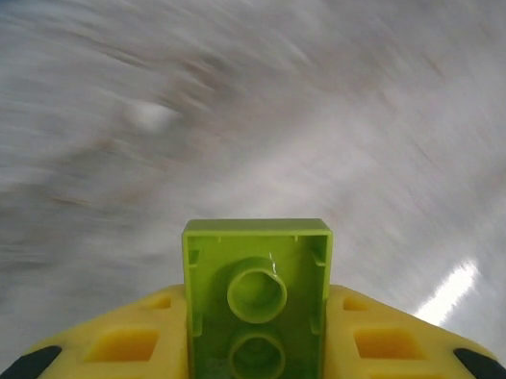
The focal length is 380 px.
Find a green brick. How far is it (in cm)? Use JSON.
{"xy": [257, 273], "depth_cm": 8.1}
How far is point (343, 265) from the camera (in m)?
0.215
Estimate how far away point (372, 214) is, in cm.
22.5
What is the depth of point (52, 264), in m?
0.206
